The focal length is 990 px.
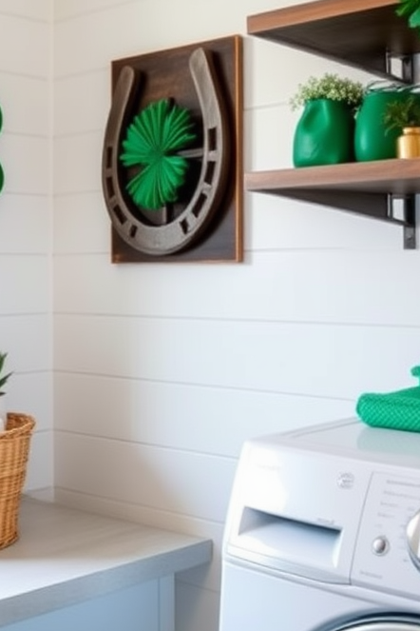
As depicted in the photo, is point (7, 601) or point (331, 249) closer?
point (7, 601)

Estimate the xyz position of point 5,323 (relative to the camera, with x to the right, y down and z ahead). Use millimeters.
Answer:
(-500, 19, 2390)

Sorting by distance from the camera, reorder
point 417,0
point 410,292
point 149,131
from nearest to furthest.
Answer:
1. point 417,0
2. point 410,292
3. point 149,131

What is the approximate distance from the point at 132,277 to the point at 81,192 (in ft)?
0.91

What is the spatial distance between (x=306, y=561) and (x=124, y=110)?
125 cm

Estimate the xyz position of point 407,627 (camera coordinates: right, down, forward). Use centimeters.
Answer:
(24, 38, 126)

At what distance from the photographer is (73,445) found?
8.07 ft

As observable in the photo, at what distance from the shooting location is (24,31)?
2.43 m

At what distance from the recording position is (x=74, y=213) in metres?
2.45

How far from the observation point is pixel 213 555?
7.07 feet

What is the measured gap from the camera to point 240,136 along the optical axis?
82.6 inches

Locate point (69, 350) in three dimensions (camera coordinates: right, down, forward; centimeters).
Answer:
(-35, 9, 247)

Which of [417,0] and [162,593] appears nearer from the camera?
[417,0]

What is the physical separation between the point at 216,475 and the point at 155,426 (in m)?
0.20

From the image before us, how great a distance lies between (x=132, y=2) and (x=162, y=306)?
0.72 metres

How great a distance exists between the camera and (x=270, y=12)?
1643mm

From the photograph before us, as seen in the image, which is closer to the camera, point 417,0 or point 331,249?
point 417,0

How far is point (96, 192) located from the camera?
2.40 m

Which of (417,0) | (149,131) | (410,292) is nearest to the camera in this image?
(417,0)

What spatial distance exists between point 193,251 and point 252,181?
50 cm

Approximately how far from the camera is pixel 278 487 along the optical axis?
56.7 inches

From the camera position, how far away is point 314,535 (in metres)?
1.42

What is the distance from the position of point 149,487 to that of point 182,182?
0.70 metres
